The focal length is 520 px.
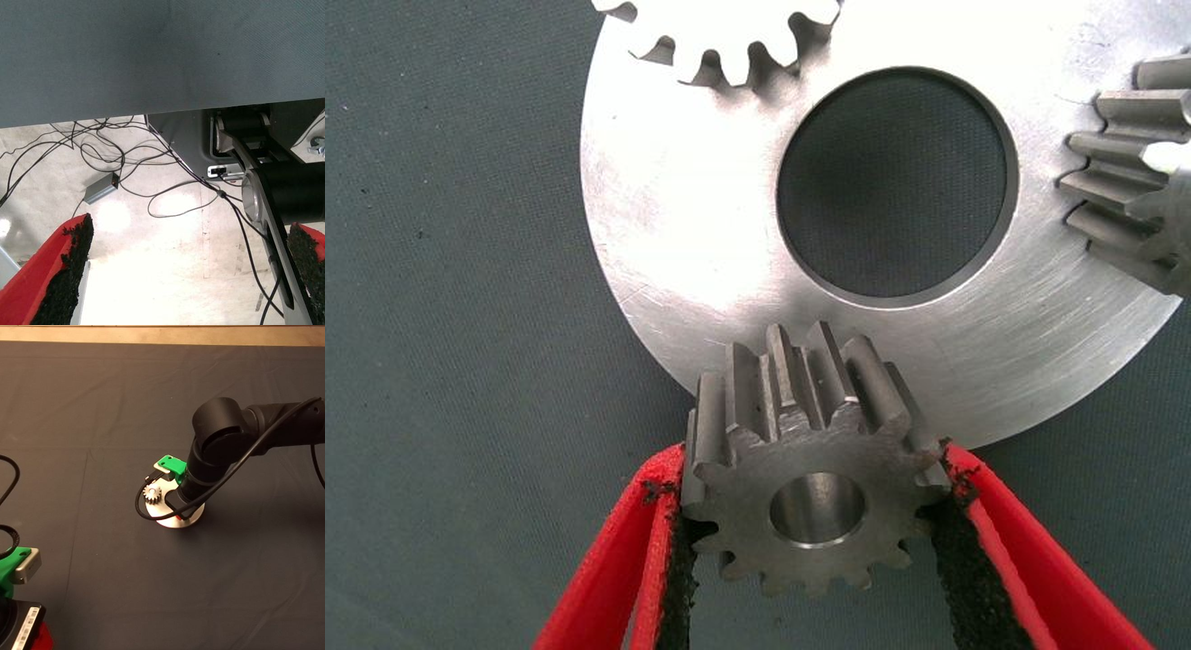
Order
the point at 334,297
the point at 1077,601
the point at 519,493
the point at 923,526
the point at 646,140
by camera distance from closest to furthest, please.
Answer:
the point at 1077,601
the point at 923,526
the point at 646,140
the point at 334,297
the point at 519,493

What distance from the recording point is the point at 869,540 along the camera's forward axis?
0.08 meters

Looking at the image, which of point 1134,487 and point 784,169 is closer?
point 784,169

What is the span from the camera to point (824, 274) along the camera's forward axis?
0.12 m

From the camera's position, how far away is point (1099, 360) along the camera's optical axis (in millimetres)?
121

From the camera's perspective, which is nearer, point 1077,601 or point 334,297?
point 1077,601

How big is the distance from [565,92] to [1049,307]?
0.12 m

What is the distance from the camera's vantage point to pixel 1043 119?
3.99 inches

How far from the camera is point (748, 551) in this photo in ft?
0.27

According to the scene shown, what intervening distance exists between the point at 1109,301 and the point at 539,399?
0.15 meters

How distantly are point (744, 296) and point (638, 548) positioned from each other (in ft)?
0.21

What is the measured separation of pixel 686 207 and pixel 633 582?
75 millimetres

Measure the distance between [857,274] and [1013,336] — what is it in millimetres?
39

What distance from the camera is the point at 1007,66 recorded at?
98 mm

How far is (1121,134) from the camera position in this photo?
0.305ft

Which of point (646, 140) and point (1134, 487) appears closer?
point (646, 140)

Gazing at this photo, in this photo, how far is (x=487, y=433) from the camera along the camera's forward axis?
15.3 centimetres

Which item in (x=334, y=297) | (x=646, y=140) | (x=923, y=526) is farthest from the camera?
(x=334, y=297)

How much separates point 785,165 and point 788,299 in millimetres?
30

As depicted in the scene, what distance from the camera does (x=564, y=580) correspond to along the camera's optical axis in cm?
17.6

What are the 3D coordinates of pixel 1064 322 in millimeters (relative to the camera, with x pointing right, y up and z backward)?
(69, 3, -118)

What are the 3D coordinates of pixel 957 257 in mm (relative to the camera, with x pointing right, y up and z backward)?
(46, 18, -121)

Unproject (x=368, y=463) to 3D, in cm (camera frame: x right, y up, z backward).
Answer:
(-12.3, -4.0, -16.1)
